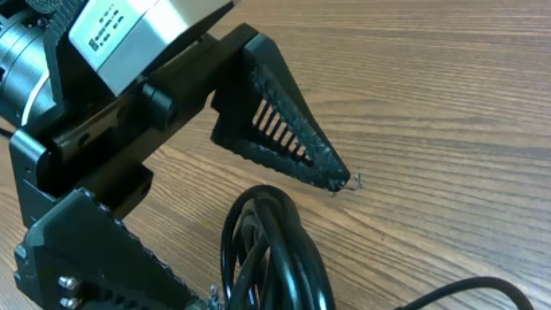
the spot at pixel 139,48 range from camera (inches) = 4.6
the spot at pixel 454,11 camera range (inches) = 18.4
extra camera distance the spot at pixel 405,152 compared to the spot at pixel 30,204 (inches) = 9.9
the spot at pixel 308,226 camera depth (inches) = 15.8
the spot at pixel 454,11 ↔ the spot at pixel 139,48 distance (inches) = 16.9
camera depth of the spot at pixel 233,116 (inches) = 8.8
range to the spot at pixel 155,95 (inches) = 6.6
